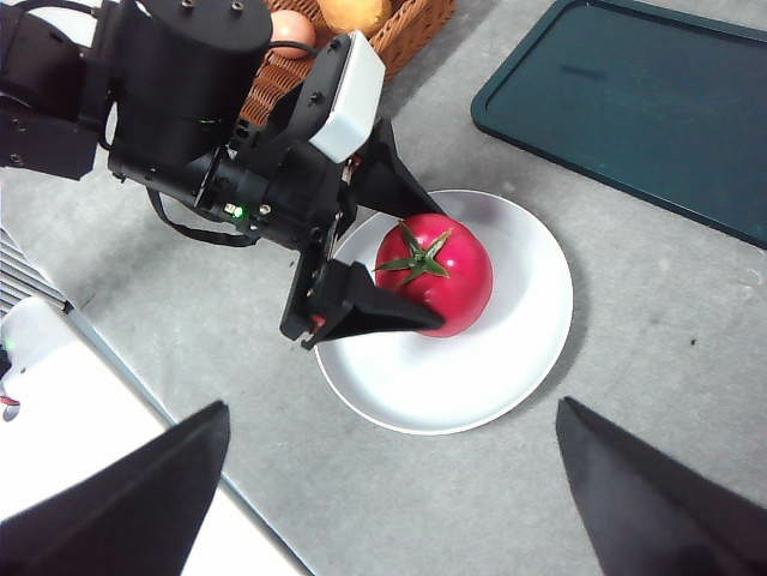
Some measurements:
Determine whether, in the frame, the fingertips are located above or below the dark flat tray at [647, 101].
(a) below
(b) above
(a) below

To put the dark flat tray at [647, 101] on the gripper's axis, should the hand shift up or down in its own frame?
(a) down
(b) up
(b) up

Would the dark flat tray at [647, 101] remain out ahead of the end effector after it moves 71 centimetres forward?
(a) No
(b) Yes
(a) No

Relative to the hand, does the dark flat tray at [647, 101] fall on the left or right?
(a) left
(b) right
(b) right

